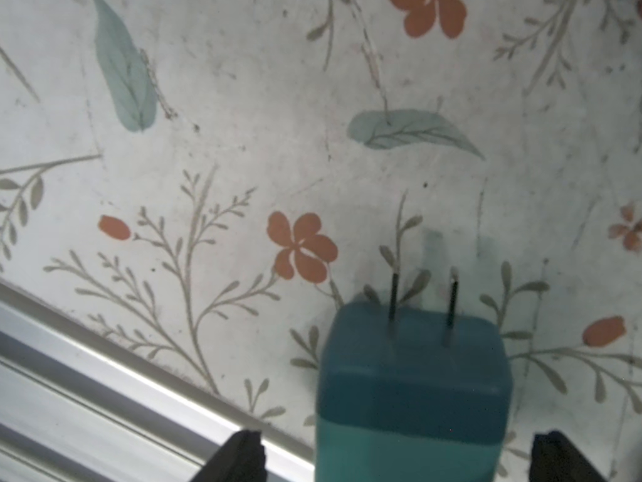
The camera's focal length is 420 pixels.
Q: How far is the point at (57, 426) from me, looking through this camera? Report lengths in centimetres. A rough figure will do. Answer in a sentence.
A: The scene depth at the point at (57, 426) is 15 centimeters.
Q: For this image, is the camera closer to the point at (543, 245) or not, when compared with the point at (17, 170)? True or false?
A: true
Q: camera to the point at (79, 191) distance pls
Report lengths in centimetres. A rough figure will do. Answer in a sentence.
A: The point at (79, 191) appears at a camera distance of 12 centimeters.
